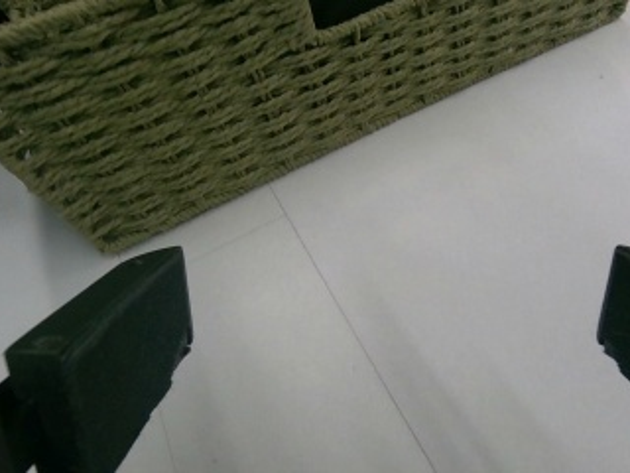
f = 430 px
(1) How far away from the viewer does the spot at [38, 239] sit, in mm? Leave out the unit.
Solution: 266
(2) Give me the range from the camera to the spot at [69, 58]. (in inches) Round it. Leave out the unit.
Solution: 7
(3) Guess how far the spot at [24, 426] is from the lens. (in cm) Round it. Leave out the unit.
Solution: 6
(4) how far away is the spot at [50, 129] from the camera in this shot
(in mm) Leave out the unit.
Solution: 187
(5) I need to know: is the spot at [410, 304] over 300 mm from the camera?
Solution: No
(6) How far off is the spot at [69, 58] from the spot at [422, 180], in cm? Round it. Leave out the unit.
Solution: 17
